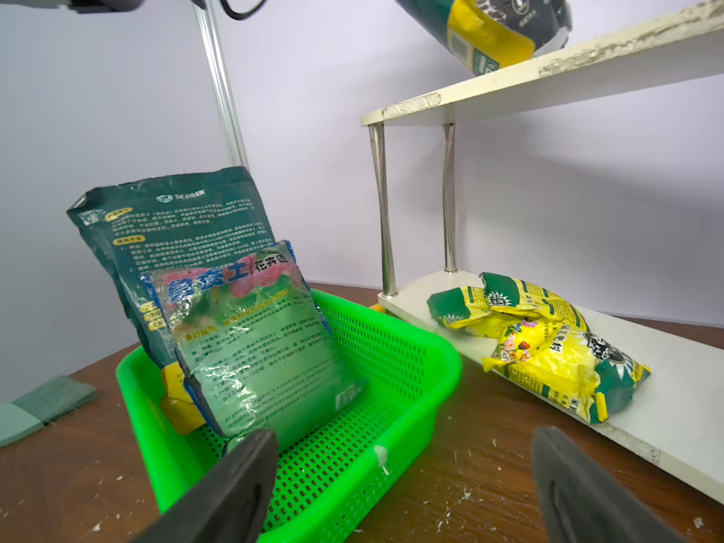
Looking through the camera, the point at <207, 212> is about 496 millimetres away.
Seen from the camera, the point at <157, 352> lies at a depth of 387 millimetres.
The camera sees the point at <629, 275> at a depth of 495 millimetres.
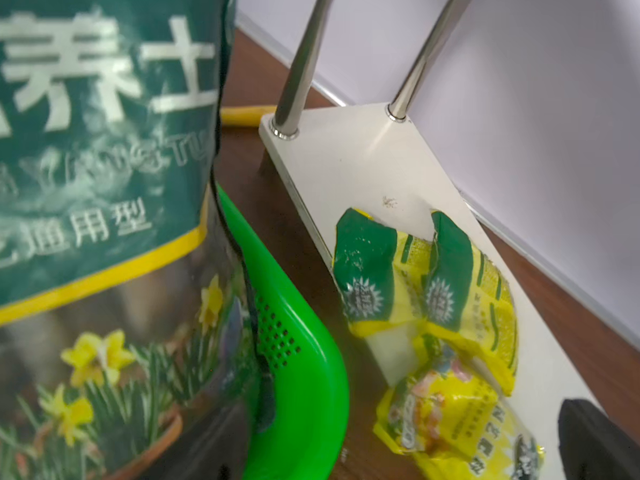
Looking through the camera, the point at <235, 331> is about 214 millimetres away.
Seen from the camera, the point at <90, 110> lies at a depth of 141 millimetres.
The camera sees the point at <318, 460> at a depth of 235 millimetres.
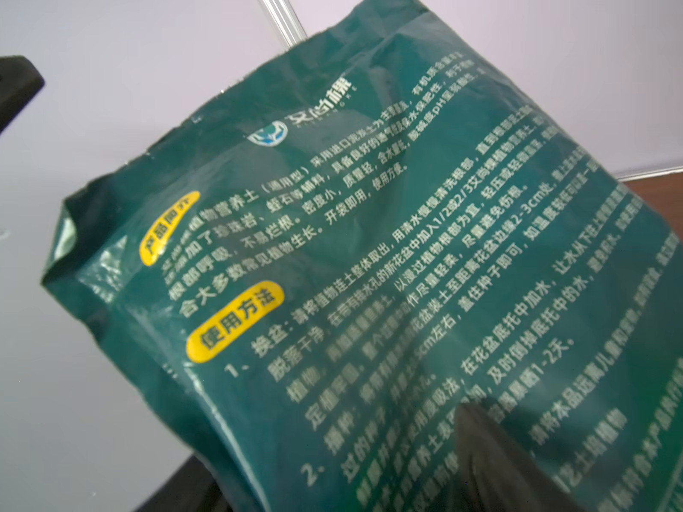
Looking through the camera, the point at <671, 400> is about 80 millimetres away.
Seen from the camera, the point at <453, 337> lies at a depth of 85 millimetres.
The camera sees the point at <274, 301> at a depth of 70 millimetres.
